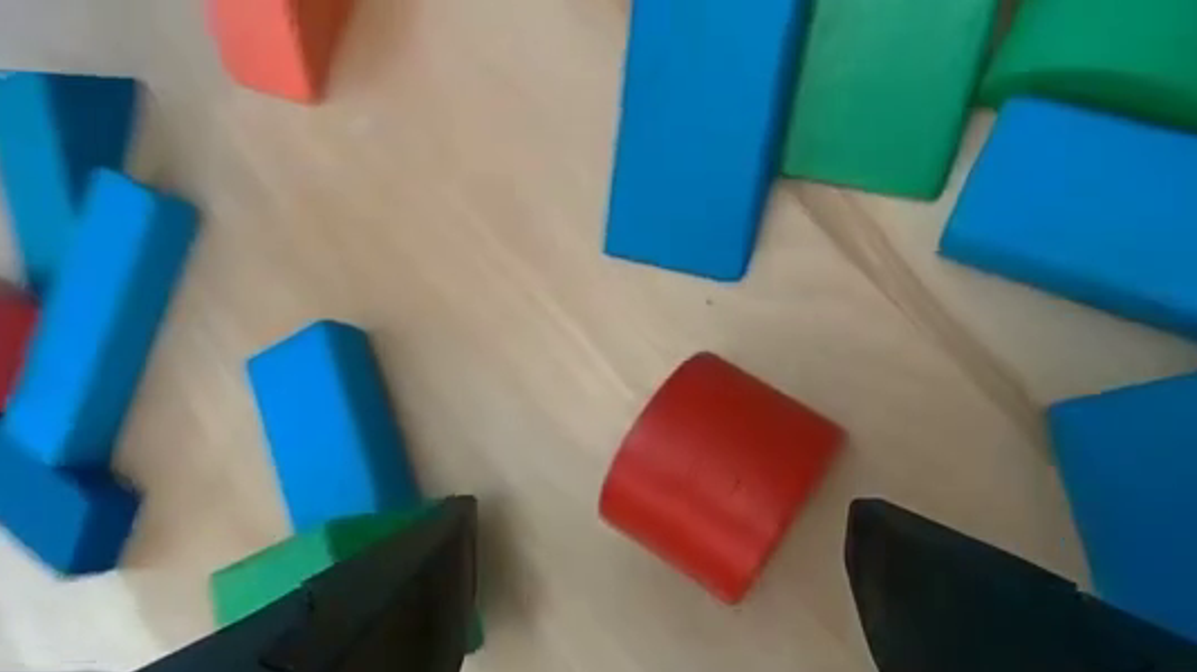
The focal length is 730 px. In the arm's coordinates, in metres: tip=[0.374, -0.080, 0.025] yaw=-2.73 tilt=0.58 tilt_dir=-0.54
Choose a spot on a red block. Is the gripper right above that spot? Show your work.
Red block: at (729, 449)
Going straight down, the gripper lands at: (688, 534)
Offset right in the picture ~ 0.007 m
Offset up in the picture ~ 0.014 m
Picture right, in the arm's axes = (cos(yaw), sin(yaw)) = (cos(-2.73), sin(-2.73)) = (-0.916, -0.400)
Picture up, in the arm's axes = (-sin(yaw), cos(yaw)) = (0.400, -0.916)
Move = offset right * picture right + offset up * picture up = 0.007 * (-0.916, -0.400) + 0.014 * (0.400, -0.916) = (-0.001, -0.016) m
Target = tip + move = (0.374, -0.080) + (-0.001, -0.016) = (0.373, -0.096) m
Distance to move = sqrt((-0.001)**2 + (-0.016)**2) = 0.016 m
Lined up (within 0.02 m)? 0.016 < 0.02, so yes
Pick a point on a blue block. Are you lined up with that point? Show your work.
Blue block: at (711, 70)
Going straight down, the gripper lands at: (688, 534)
Offset right in the picture ~ 0.006 m
Offset up in the picture ~ 0.080 m
Picture right, in the arm's axes = (cos(yaw), sin(yaw)) = (cos(-2.73), sin(-2.73)) = (-0.916, -0.400)
Picture up, in the arm's axes = (-sin(yaw), cos(yaw)) = (0.400, -0.916)
Move = offset right * picture right + offset up * picture up = 0.006 * (-0.916, -0.400) + 0.080 * (0.400, -0.916) = (0.027, -0.076) m
Target = tip + move = (0.374, -0.080) + (0.027, -0.076) = (0.401, -0.156) m
Distance to move = sqrt(0.027**2 + (-0.076)**2) = 0.081 m
Lined up (within 0.02 m)? 0.081 >= 0.02, so no
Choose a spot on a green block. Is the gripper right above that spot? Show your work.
Green block: at (895, 52)
Going straight down, the gripper lands at: (688, 534)
Offset right in the picture ~ 0.035 m
Offset up in the picture ~ 0.081 m
Picture right, in the arm's axes = (cos(yaw), sin(yaw)) = (cos(-2.73), sin(-2.73)) = (-0.916, -0.400)
Picture up, in the arm's axes = (-sin(yaw), cos(yaw)) = (0.400, -0.916)
Move = offset right * picture right + offset up * picture up = 0.035 * (-0.916, -0.400) + 0.081 * (0.400, -0.916) = (0.000, -0.088) m
Target = tip + move = (0.374, -0.080) + (0.000, -0.088) = (0.374, -0.168) m
Distance to move = sqrt(0.000**2 + (-0.088)**2) = 0.088 m
Lined up (within 0.02 m)? 0.088 >= 0.02, so no
